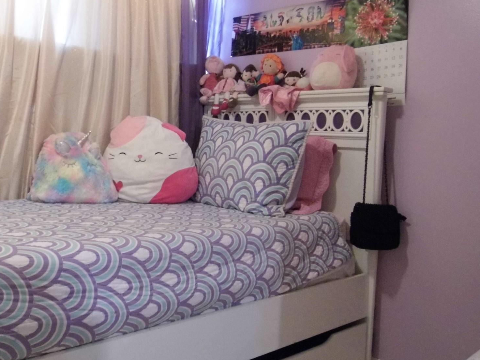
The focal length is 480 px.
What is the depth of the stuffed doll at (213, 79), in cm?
273.9
